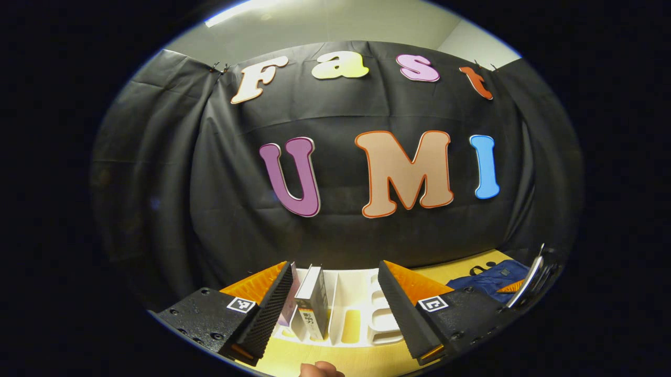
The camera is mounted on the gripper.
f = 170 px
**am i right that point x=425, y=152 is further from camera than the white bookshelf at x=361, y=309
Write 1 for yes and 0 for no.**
1

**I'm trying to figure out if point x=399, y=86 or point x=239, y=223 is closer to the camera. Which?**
point x=399, y=86

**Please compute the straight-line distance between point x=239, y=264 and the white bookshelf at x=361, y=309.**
approx. 57.4 cm

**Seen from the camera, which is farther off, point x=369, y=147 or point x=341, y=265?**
point x=341, y=265

